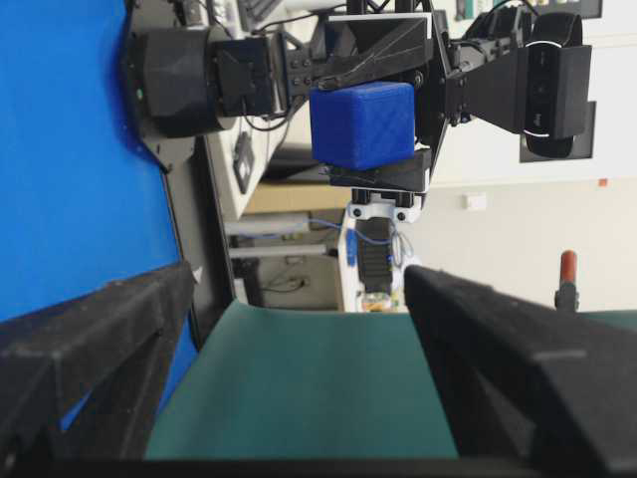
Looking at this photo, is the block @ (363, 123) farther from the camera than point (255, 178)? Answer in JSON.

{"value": false}

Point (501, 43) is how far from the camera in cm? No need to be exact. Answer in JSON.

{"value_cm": 68}

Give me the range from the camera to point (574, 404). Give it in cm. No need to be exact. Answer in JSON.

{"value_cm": 8}

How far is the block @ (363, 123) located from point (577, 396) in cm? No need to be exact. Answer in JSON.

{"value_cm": 25}

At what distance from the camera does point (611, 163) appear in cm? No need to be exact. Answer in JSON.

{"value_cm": 287}

